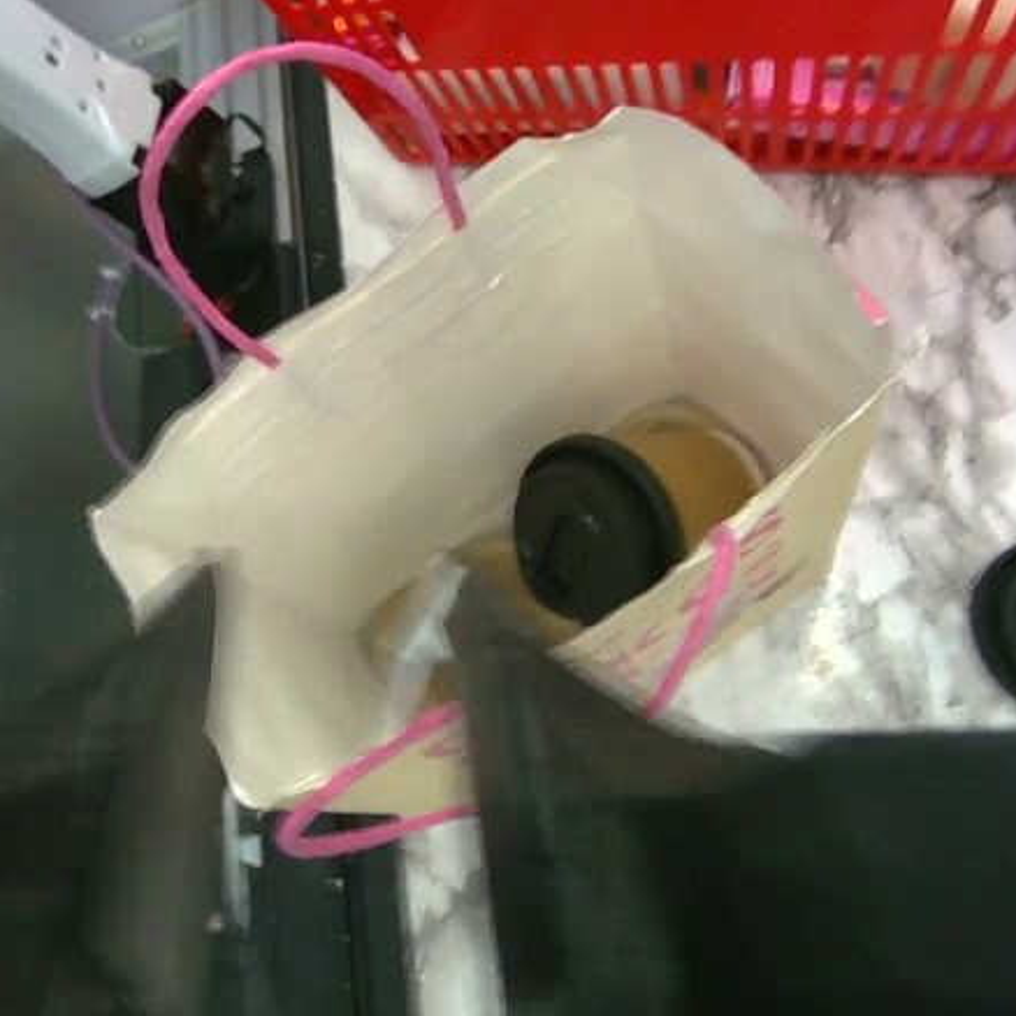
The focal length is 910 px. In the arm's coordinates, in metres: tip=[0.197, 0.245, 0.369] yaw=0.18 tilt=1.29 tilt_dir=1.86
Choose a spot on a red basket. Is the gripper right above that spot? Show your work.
Red basket: pixel (829, 35)
Going straight down, the gripper lands at: (610, 757)
Offset right in the picture ≈ 0.145 m
Offset up in the picture ≈ 0.297 m
Picture right, in the arm's axes = (cos(yaw), sin(yaw)) = (cos(0.18), sin(0.18)) = (0.984, 0.179)
Picture up, in the arm's axes = (-sin(yaw), cos(yaw)) = (-0.179, 0.984)
Move = offset right × picture right + offset up × picture up = 0.145 × (0.984, 0.179) + 0.297 × (-0.179, 0.984) = (0.090, 0.318) m
Target = tip + move = (0.197, 0.245) + (0.090, 0.318) = (0.287, 0.563) m
Distance to move = √(0.090² + 0.318²) = 0.330 m
Lined up (within 0.02 m)? 0.330 ≥ 0.02, so no
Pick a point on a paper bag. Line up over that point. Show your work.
Paper bag: pixel (629, 272)
Going straight down, the gripper lands at: (610, 757)
Offset right in the picture ≈ 0.047 m
Offset up in the picture ≈ 0.151 m
Picture right, in the arm's axes = (cos(yaw), sin(yaw)) = (cos(0.18), sin(0.18)) = (0.984, 0.179)
Picture up, in the arm's axes = (-sin(yaw), cos(yaw)) = (-0.179, 0.984)
Move = offset right × picture right + offset up × picture up = 0.047 × (0.984, 0.179) + 0.151 × (-0.179, 0.984) = (0.019, 0.157) m
Target = tip + move = (0.197, 0.245) + (0.019, 0.157) = (0.216, 0.402) m
Distance to move = √(0.019² + 0.157²) = 0.158 m
Lined up to begin with (within 0.02 m)? 0.158 ≥ 0.02, so no
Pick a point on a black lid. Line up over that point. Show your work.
Black lid: pixel (597, 534)
Going straight down, the gripper lands at: (610, 757)
Offset right in the picture ≈ 0.018 m
Offset up in the picture ≈ 0.080 m
Picture right, in the arm's axes = (cos(yaw), sin(yaw)) = (cos(0.18), sin(0.18)) = (0.984, 0.179)
Picture up, in the arm's axes = (-sin(yaw), cos(yaw)) = (-0.179, 0.984)
Move = offset right × picture right + offset up × picture up = 0.018 × (0.984, 0.179) + 0.080 × (-0.179, 0.984) = (0.003, 0.082) m
Target = tip + move = (0.197, 0.245) + (0.003, 0.082) = (0.200, 0.327) m
Distance to move = √(0.003² + 0.082²) = 0.082 m
Lined up to begin with (within 0.02 m)? 0.082 ≥ 0.02, so no
